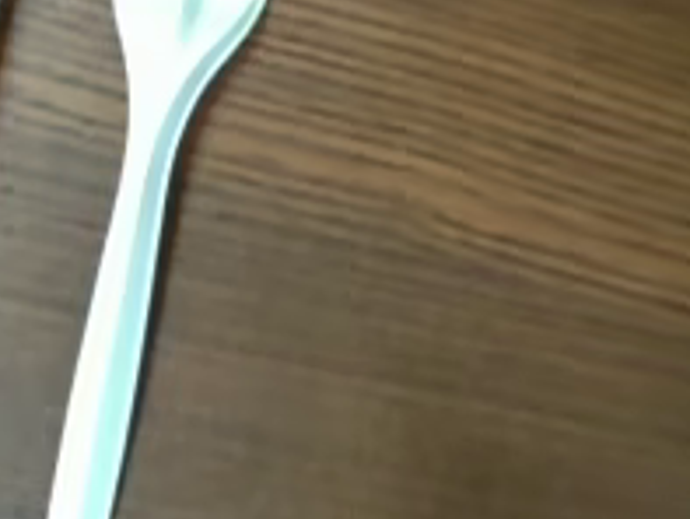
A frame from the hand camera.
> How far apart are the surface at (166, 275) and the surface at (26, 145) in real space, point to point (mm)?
Taking depth into account, the surface at (166, 275) and the surface at (26, 145) are 33 millimeters apart.
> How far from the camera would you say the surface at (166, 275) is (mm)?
The distance between the lens and the surface at (166, 275) is 202 millimeters.
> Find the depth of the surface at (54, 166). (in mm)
The distance between the camera and the surface at (54, 166) comes out to 199 millimeters.
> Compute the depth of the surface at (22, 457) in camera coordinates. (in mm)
The estimated depth of the surface at (22, 457) from the camera is 207 millimeters.
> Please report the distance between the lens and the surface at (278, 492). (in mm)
The range from the camera to the surface at (278, 492) is 208 millimeters.
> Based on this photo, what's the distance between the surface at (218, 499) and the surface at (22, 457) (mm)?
From the surface at (218, 499) to the surface at (22, 457) it is 36 millimeters.
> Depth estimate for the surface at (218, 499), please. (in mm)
The photo places the surface at (218, 499) at a depth of 208 millimeters.
